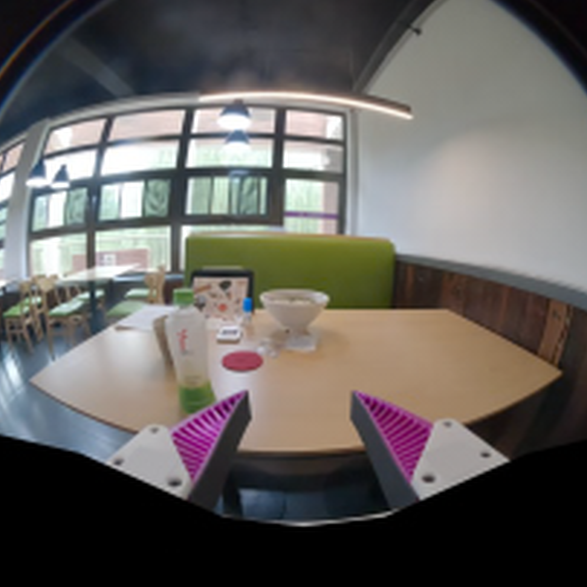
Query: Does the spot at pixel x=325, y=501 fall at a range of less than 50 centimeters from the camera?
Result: nope
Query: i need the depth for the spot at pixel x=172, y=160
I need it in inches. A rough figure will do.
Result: Close to 106 inches.
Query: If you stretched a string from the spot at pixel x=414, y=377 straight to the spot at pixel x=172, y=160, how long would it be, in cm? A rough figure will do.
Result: I get 347 centimeters.
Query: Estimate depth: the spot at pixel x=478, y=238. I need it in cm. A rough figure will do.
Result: Somewhere near 86 centimeters.
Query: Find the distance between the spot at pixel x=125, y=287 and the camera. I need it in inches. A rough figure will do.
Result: 95 inches from the camera.
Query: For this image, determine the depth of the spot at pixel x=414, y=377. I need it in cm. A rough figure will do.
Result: About 44 centimeters.
